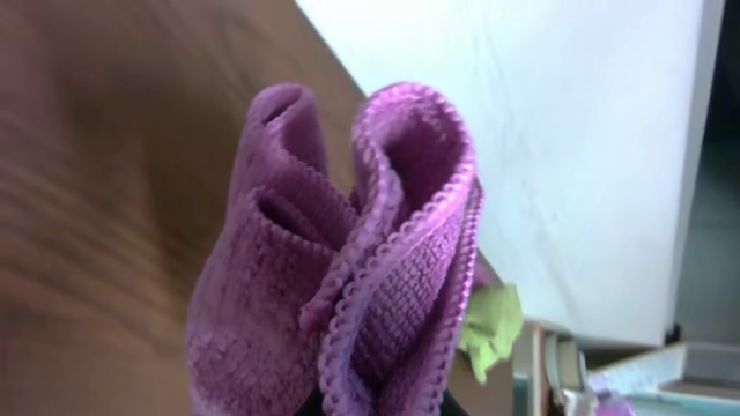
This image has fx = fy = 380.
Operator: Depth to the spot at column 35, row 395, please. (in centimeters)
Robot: 18.9 centimeters
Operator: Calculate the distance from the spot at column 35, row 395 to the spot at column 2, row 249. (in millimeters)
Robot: 76 millimeters
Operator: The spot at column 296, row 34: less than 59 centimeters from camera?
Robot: Yes
